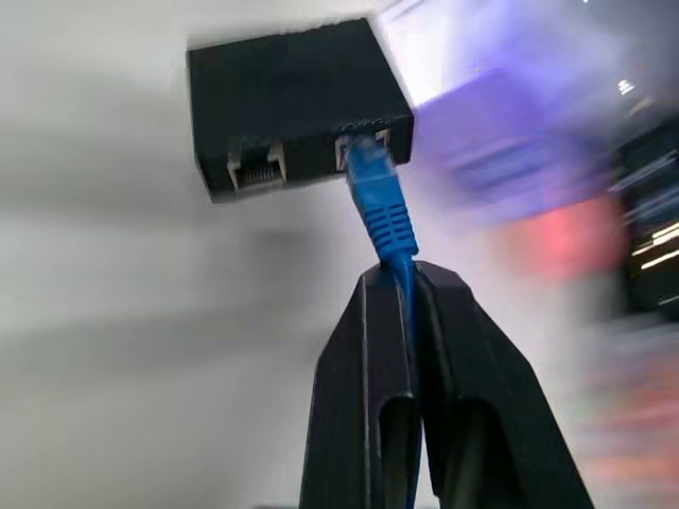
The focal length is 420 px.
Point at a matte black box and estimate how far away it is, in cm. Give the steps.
Location: (277, 98)
Endpoints: (194, 126), (400, 89)
Span in the image = √((400 - 194)² + (126 - 89)²) = 209 px
Actual span ≈ 5.2 cm
Distance from the camera = focal length · actual span / span in the image = 420 · 5.2 / 209 = 10.4 cm
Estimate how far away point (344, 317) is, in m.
0.074
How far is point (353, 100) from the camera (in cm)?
10.5
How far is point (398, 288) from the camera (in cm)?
7.8
